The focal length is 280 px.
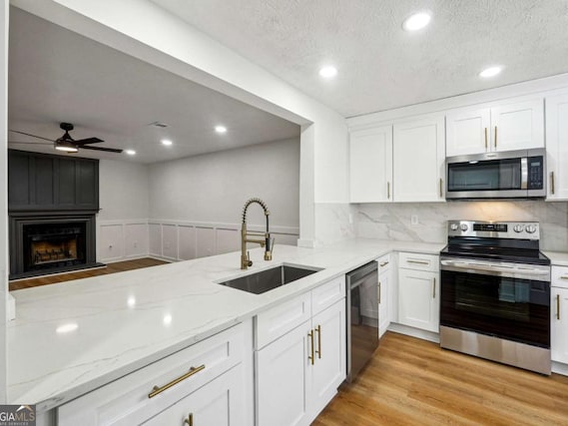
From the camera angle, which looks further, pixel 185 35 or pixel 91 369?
pixel 185 35

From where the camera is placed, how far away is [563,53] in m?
1.94

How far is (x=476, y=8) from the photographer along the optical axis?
153 centimetres

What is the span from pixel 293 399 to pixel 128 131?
421 cm

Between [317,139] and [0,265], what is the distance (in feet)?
8.65

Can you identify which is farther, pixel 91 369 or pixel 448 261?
pixel 448 261

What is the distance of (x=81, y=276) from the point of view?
5509 millimetres

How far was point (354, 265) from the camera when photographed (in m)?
2.07

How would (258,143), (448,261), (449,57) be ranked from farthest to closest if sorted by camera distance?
(258,143)
(448,261)
(449,57)

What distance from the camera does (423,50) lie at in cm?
195

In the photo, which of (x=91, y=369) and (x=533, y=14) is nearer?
(x=91, y=369)

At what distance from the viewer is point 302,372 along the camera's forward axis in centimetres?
154

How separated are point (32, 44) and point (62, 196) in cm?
493

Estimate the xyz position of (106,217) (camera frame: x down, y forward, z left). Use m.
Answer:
(0.12, 6.63, 4.16)

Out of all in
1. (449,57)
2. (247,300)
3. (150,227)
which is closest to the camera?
(247,300)

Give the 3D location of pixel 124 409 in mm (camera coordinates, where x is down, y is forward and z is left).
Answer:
(572, 820, 463)

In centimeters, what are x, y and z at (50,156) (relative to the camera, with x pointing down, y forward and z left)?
(-114, 568, 465)

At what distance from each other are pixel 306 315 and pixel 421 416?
105 cm

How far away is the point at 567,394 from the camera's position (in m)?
1.93

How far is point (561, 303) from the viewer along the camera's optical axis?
2088 millimetres

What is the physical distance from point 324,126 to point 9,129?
4472mm

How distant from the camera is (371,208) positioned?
3.57m

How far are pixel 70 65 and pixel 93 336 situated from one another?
2.26 m
